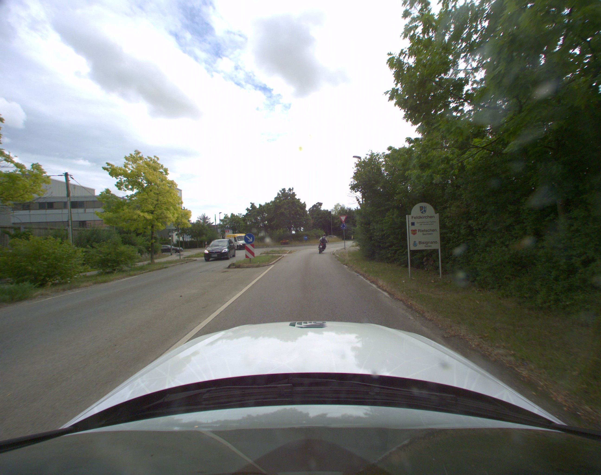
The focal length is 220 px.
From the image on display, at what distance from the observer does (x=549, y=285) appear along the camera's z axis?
163 inches

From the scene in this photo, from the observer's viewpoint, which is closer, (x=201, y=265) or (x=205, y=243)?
(x=201, y=265)

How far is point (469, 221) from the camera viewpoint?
6.99 meters

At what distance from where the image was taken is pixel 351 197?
52.9ft

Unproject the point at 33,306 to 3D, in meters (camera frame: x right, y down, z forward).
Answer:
(-7.33, 1.87, 6.08)

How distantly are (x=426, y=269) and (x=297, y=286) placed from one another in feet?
18.4

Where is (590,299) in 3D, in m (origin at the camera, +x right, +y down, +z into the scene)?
(4.50, 0.98, 3.54)

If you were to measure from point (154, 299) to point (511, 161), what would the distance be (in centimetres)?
907

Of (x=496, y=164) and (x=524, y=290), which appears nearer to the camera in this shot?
(x=524, y=290)

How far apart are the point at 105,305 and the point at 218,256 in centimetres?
1158

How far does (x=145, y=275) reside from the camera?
11.0 meters

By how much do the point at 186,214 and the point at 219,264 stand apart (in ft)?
17.4

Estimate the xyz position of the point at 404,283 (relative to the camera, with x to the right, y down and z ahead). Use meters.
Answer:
(3.06, 1.43, 6.93)

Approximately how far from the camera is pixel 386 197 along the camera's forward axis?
436 inches

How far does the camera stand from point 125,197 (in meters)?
14.2

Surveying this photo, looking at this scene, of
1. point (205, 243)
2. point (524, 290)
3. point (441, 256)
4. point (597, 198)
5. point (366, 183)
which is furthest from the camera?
point (205, 243)

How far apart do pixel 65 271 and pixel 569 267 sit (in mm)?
15304

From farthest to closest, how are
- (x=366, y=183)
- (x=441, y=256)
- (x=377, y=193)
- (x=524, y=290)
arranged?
(x=377, y=193) > (x=366, y=183) > (x=441, y=256) > (x=524, y=290)

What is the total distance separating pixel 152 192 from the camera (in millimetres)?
14432

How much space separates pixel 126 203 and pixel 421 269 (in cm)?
1715

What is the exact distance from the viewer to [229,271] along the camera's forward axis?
10357mm

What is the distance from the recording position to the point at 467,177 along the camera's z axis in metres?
5.79

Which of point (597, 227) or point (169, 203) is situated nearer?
point (597, 227)
